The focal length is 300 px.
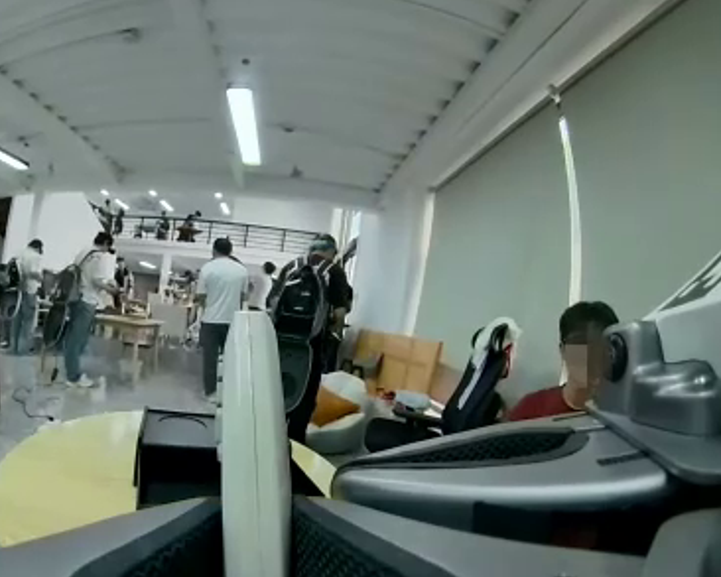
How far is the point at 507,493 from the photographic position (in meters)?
0.075

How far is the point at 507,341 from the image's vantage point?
5.611 ft

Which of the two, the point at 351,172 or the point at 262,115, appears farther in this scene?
the point at 351,172

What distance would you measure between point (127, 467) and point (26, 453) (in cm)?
18.3

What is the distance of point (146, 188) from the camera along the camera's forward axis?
3.671 m

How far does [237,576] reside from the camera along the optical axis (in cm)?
5.2

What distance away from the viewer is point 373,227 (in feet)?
16.400

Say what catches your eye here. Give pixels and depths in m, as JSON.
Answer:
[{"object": "remote control", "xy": [255, 444], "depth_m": 0.075}, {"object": "container", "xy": [176, 457], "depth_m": 0.326}]

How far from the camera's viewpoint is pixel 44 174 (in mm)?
2870

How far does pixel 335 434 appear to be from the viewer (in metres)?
2.225

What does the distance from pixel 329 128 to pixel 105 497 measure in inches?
139.35

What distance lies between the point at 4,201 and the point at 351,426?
20.326 feet

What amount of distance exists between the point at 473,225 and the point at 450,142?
0.810 metres

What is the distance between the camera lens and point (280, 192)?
427.7 centimetres

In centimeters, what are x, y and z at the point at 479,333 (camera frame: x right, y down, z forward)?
(74.4, 25.7, 191.2)

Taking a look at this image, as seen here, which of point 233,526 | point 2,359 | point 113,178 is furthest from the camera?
point 113,178

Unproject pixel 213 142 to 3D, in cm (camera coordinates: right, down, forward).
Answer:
(-161.4, -184.3, 325.5)

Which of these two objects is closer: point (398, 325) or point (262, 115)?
point (262, 115)
